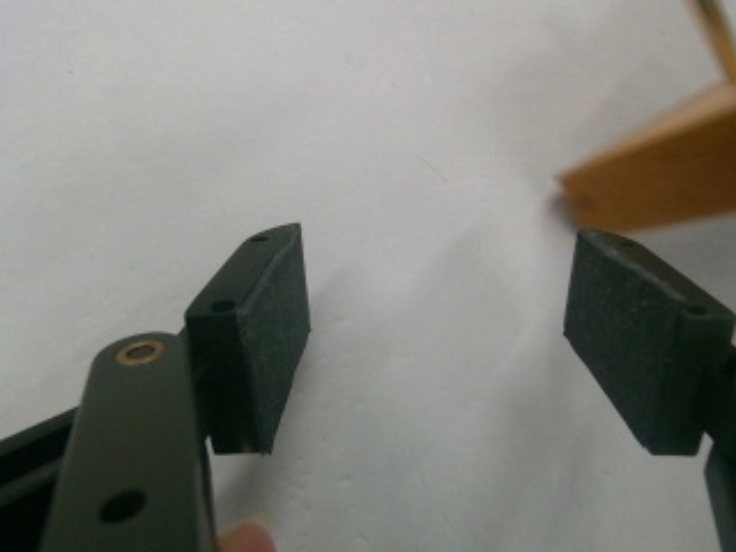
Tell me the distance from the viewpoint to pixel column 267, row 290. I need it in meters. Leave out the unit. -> 0.082
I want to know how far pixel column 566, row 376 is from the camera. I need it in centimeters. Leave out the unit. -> 11.8
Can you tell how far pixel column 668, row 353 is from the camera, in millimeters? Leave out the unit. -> 64
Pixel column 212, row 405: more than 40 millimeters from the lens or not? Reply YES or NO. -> YES
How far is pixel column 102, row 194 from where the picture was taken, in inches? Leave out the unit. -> 5.0
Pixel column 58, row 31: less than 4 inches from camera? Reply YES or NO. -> NO
